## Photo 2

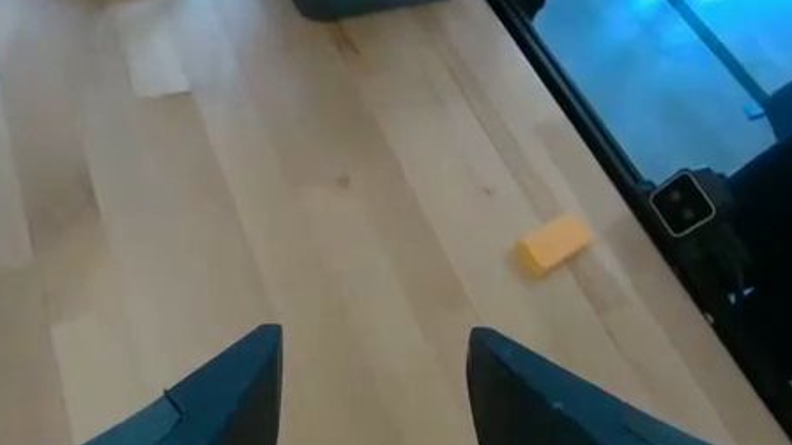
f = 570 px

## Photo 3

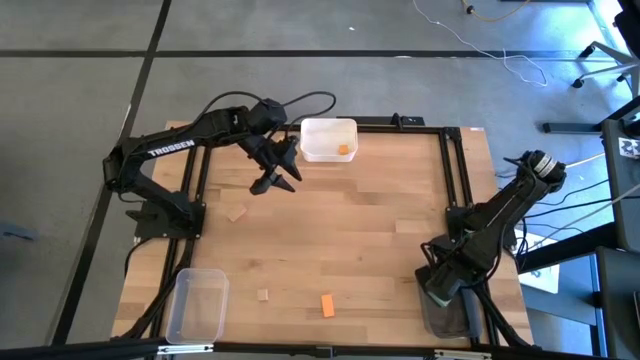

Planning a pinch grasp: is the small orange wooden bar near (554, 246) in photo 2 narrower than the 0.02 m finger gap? Nope.
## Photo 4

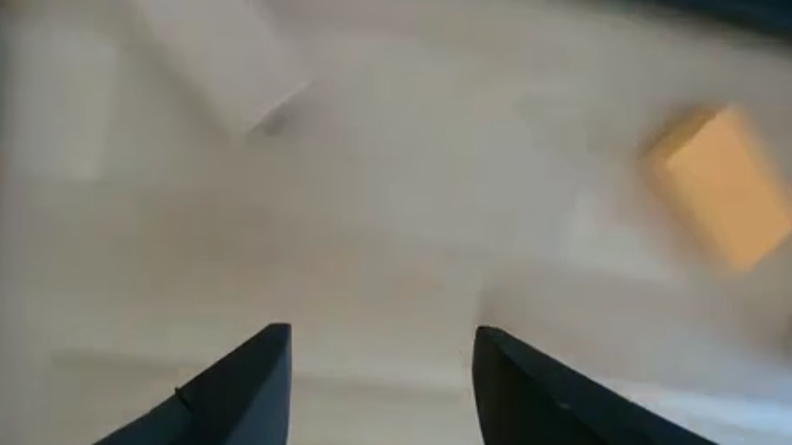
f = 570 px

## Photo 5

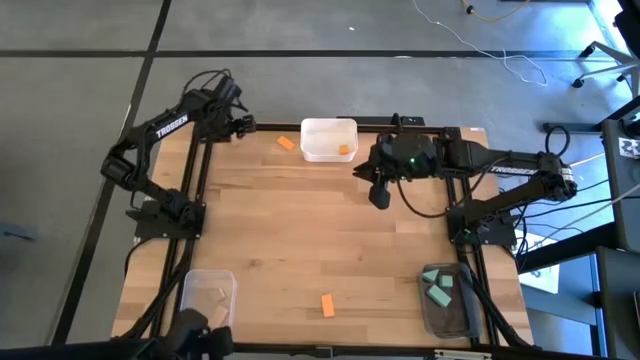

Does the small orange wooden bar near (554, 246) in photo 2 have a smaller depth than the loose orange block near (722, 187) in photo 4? Nope.
